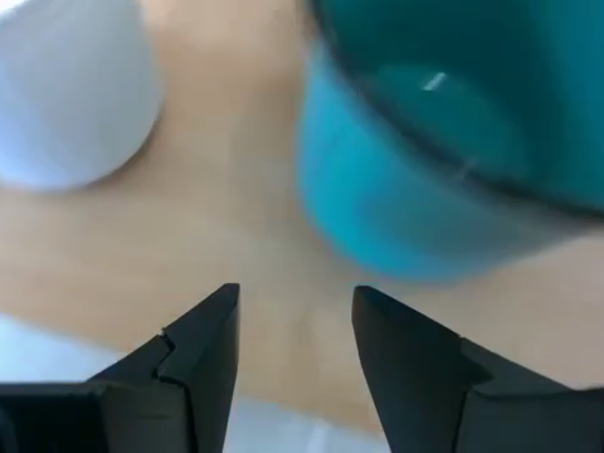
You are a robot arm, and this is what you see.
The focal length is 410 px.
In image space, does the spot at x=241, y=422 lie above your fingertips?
No
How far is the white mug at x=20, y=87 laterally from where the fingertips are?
7.2 cm left
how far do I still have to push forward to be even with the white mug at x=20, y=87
1.3 cm
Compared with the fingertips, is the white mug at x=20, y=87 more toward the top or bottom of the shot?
Top
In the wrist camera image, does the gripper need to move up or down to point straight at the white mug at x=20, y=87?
Up
